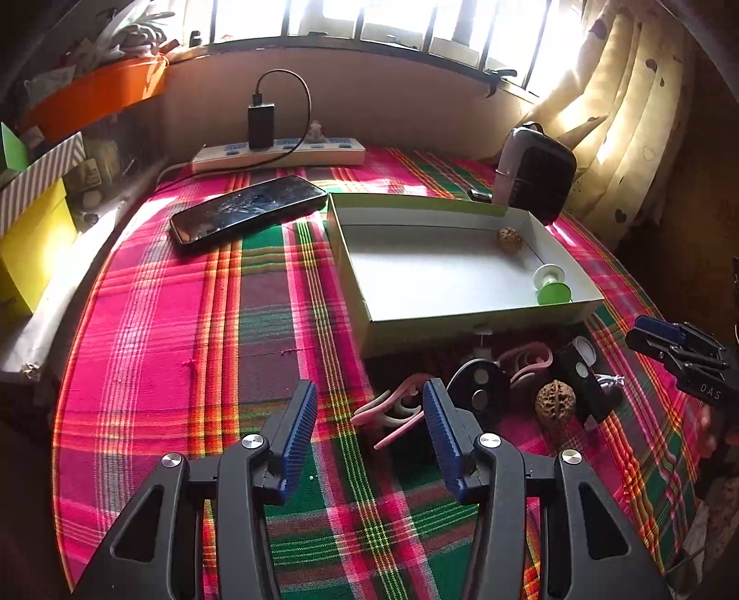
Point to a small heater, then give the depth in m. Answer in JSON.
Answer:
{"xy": [534, 171], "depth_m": 0.289}

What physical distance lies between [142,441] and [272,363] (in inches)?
3.76

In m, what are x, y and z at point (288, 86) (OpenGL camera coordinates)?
(-0.150, 0.420, -0.385)

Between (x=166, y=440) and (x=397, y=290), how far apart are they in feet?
0.608

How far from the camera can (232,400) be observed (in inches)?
5.48

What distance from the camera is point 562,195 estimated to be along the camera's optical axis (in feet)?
1.006

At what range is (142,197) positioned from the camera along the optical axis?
28.8 centimetres

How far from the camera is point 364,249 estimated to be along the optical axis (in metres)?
0.238

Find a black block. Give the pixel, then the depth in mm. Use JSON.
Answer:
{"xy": [584, 381], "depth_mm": 156}

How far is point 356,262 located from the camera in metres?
0.225

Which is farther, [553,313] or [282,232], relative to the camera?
[282,232]

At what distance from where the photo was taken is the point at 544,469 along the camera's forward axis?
6.4 centimetres

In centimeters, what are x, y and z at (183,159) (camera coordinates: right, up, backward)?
(-37.5, 30.9, -41.9)

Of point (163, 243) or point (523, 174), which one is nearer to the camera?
point (163, 243)

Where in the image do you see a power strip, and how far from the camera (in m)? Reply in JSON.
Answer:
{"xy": [327, 156], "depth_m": 0.361}

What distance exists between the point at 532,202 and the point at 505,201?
0.042 meters

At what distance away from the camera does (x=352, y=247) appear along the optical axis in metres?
0.237

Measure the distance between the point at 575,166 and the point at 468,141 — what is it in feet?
1.078

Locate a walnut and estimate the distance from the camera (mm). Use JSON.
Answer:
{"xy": [509, 239], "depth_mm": 267}

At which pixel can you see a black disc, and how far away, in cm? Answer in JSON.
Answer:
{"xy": [481, 386], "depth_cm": 14.2}

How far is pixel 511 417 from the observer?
0.513 ft

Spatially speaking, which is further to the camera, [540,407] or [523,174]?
[523,174]

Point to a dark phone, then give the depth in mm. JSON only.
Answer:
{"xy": [247, 208], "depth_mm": 246}
